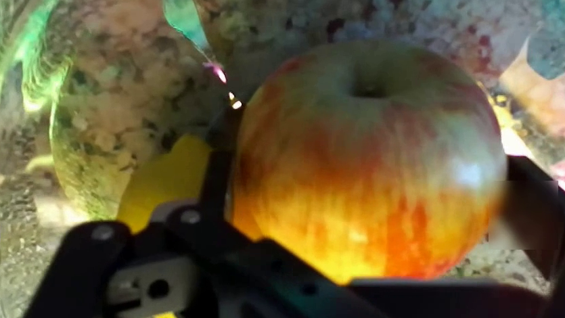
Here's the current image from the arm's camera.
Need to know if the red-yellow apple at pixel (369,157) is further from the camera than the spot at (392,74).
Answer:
nope
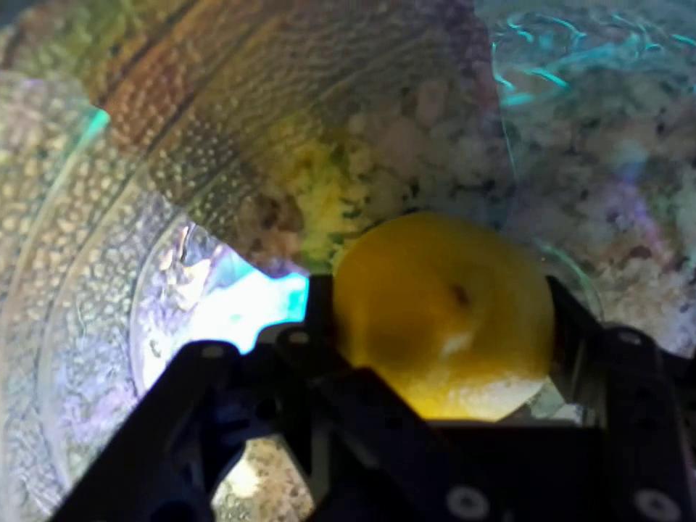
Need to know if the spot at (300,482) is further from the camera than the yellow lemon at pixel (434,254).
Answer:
yep
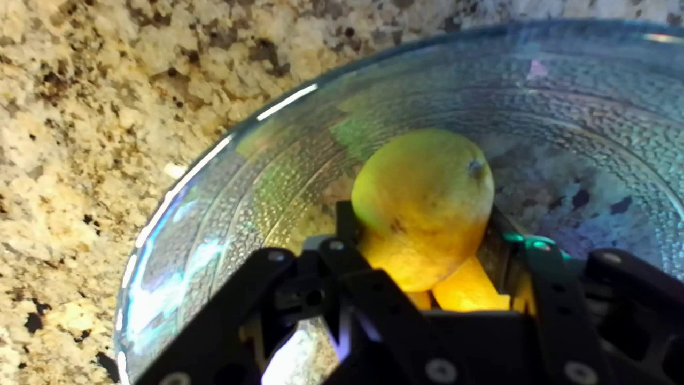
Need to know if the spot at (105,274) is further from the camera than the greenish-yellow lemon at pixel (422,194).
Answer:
yep
